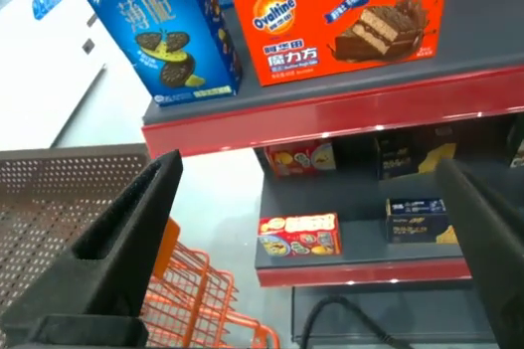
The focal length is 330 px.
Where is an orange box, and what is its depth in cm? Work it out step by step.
Position in the image: (314, 38)
Endpoints: (247, 42), (436, 42)
Apparent size = 436 - 247 = 189 px
True size ≈ 17.4 cm
Distance from the camera = focal length × true size / apparent size = 330 × 17.4 / 189 = 30.4 cm
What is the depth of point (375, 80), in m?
0.307
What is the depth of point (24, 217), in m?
0.546
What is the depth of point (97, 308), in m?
0.071
